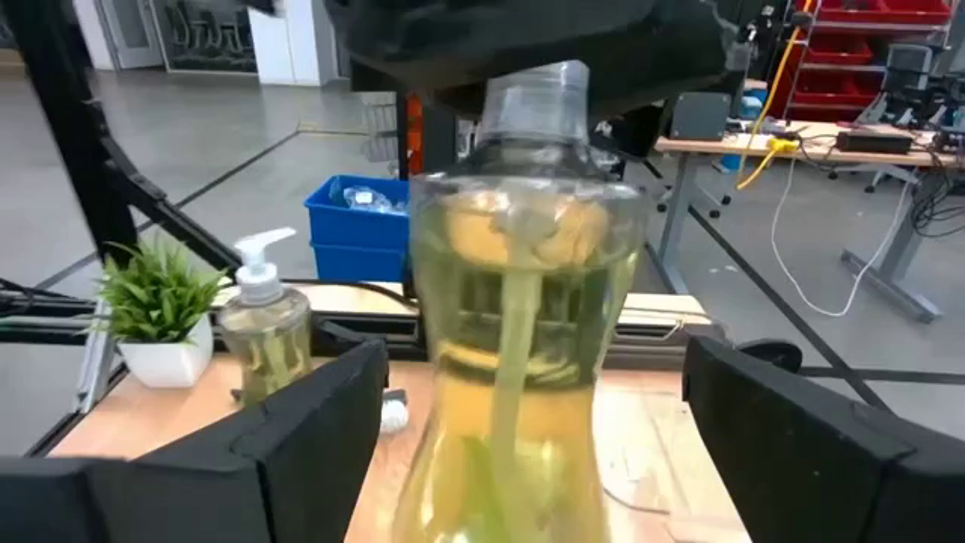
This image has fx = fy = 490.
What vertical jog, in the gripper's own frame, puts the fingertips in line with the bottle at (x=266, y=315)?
down: 9.0 centimetres
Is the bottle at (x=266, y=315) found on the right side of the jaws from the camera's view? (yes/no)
no
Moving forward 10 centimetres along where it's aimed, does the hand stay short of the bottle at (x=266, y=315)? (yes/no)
yes
